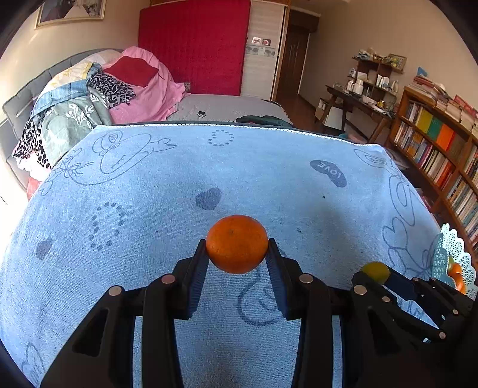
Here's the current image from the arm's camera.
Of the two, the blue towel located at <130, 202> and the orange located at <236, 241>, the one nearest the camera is the orange.
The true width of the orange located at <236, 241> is 3.7 centimeters.
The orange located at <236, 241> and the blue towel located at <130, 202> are 16.0 centimeters apart.
